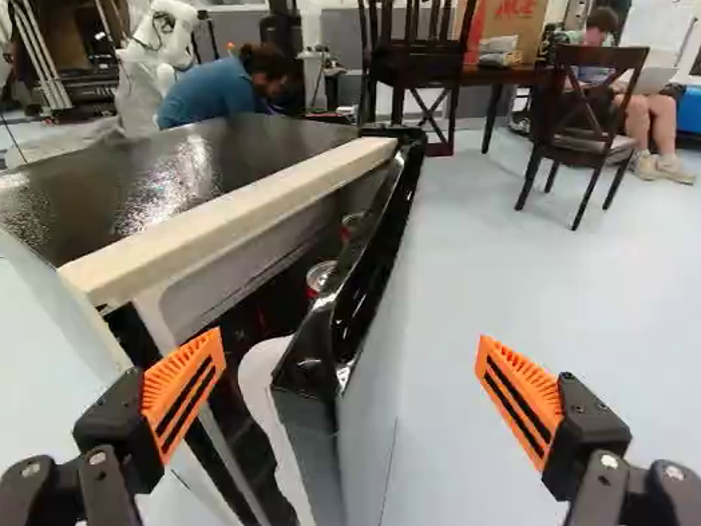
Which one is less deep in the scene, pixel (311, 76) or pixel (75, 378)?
Pixel (75, 378)
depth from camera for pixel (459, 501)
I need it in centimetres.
72.7 centimetres
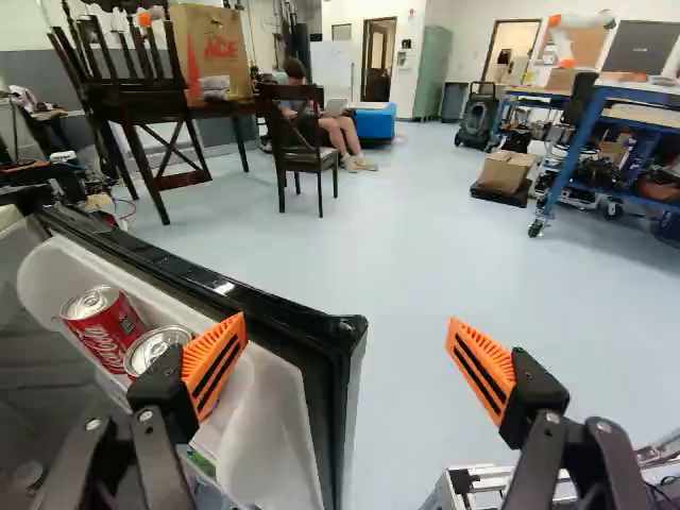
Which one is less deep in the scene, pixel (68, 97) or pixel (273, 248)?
Pixel (273, 248)
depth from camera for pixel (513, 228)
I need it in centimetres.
198.7 centimetres
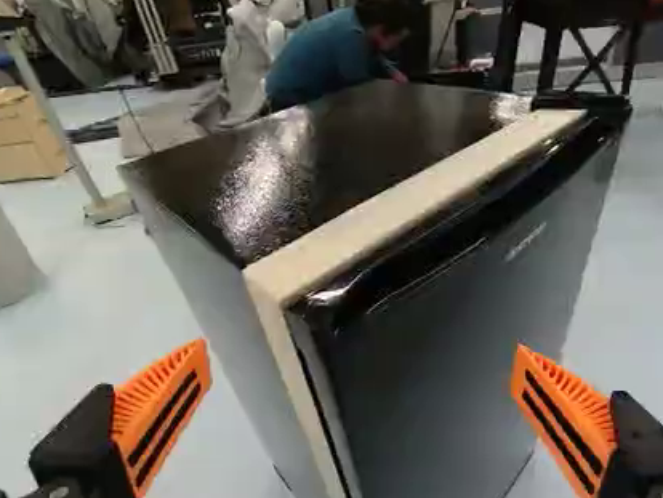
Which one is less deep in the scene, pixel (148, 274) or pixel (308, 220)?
Pixel (308, 220)
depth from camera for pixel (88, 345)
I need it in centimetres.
141.0 centimetres
